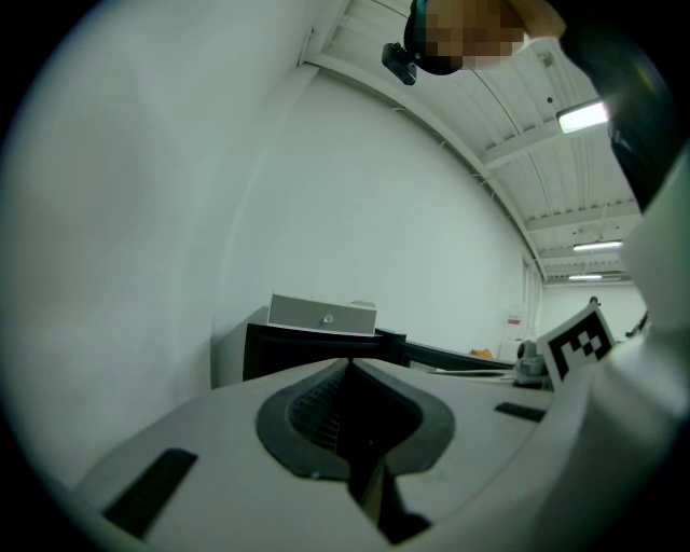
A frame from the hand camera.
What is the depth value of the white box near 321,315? around 13.2 inches
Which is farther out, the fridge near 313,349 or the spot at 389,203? the spot at 389,203
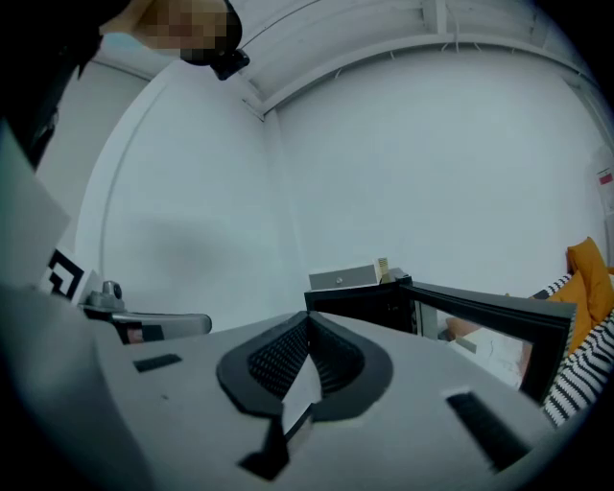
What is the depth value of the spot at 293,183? around 41.2 inches
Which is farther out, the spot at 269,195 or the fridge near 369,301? the spot at 269,195
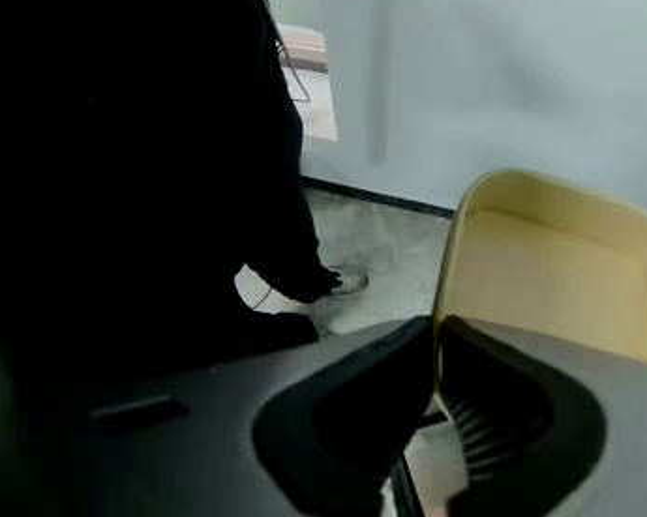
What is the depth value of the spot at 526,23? around 11.4 inches
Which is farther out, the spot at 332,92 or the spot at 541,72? the spot at 332,92
